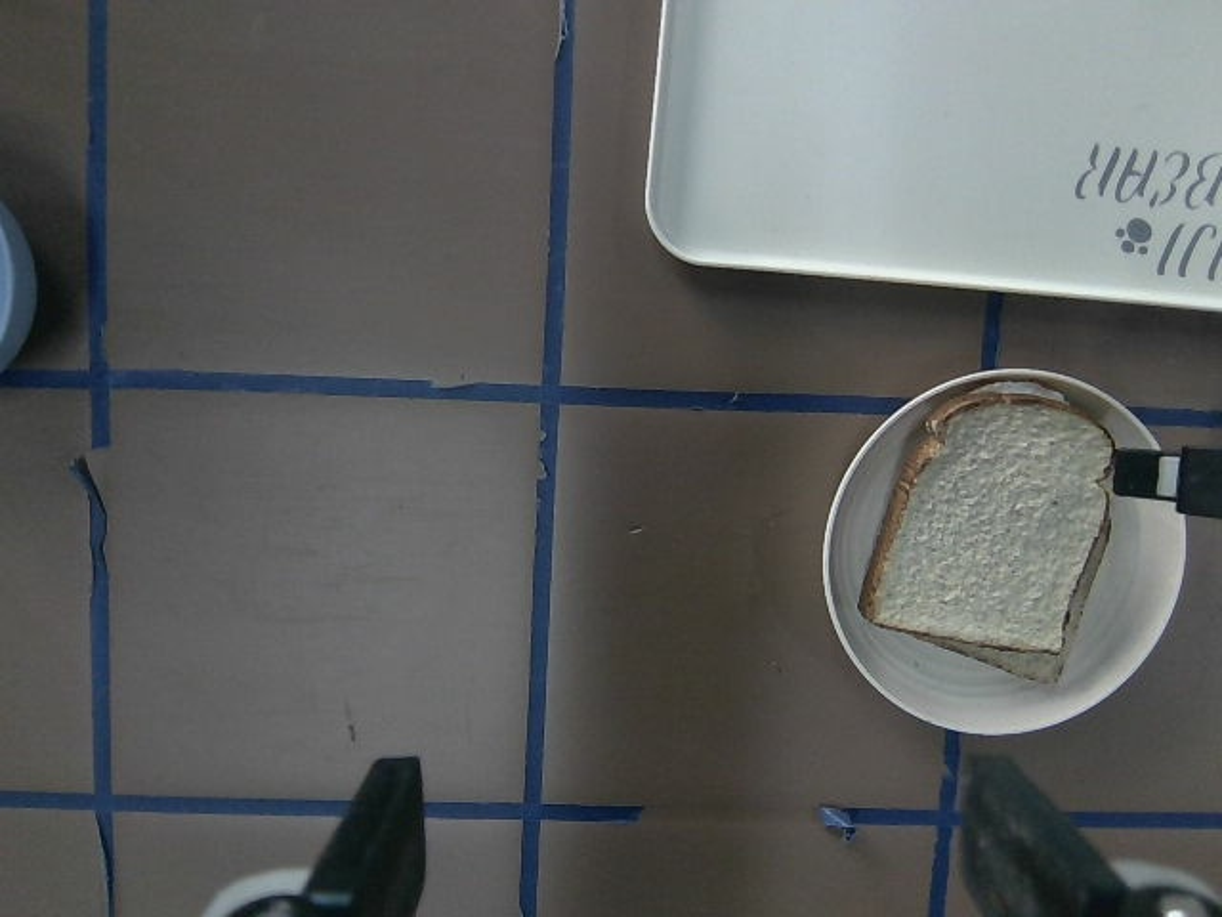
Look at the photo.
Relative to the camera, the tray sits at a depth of 48 cm.
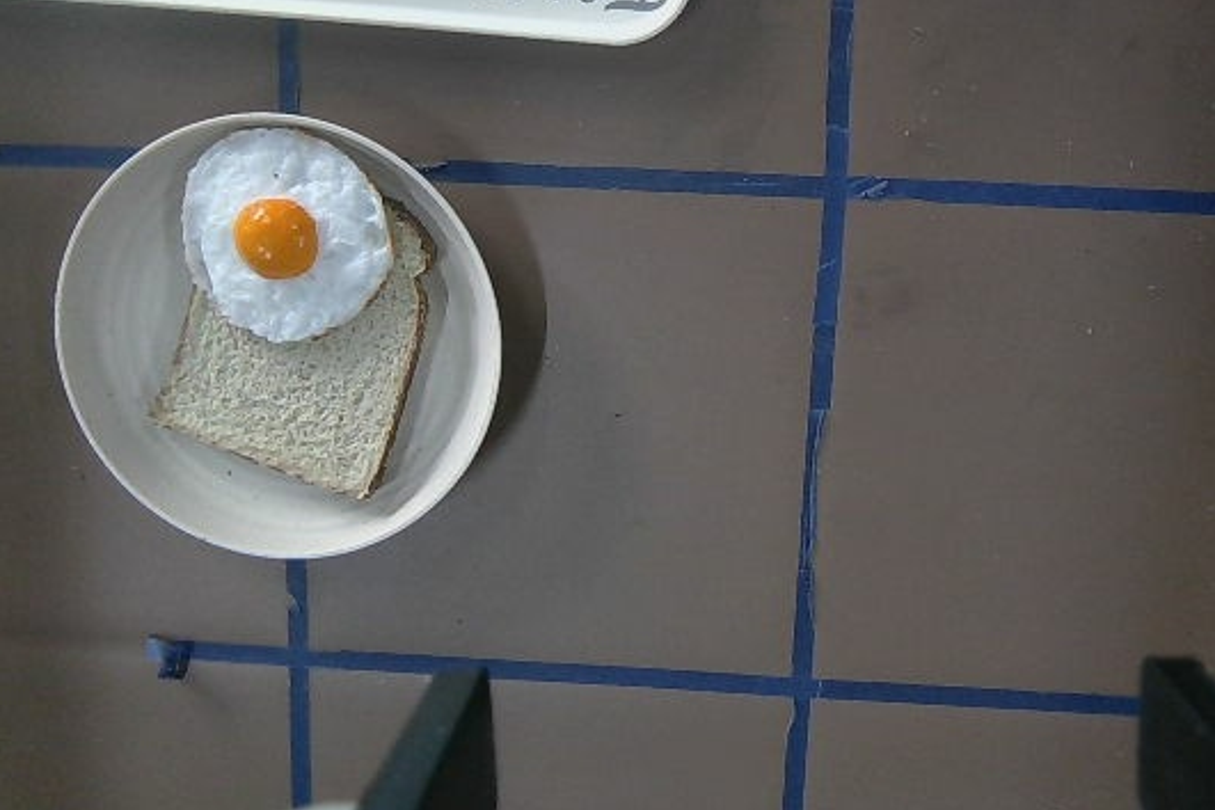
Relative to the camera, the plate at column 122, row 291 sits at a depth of 48 cm.
